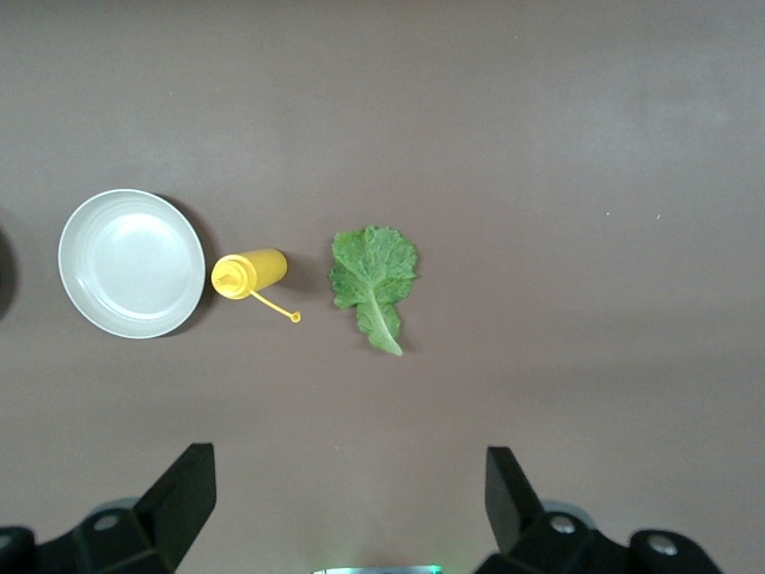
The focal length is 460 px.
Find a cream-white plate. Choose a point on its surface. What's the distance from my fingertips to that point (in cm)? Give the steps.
Where the fingertips would meet: at (355, 457), depth ≈ 16.4 cm
Cream-white plate: at (132, 257), depth ≈ 62.6 cm
Ahead = object depth - fingertip depth = 62.6 - 16.4 = 46.2 cm
Right of the fingertips ≈ -33.4 cm
Down from the fingertips ≈ -10.2 cm
Total distance = √(ahead² + right² + down²) = √(46.2² + (-33.4)² + (-10.2)²) = 57.9 cm
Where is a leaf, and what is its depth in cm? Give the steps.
Location: (373, 275)
Edges: (367, 335), (376, 228)
Size in pixels = √((376 - 367)² + (335 - 228)²) = 107 px
True size ≈ 14.1 cm
Distance from the camera = focal length × true size / size in pixels = 460 × 14.1 / 107 = 60.6 cm
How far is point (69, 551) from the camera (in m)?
0.10
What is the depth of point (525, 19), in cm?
56.2
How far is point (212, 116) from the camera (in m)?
0.60
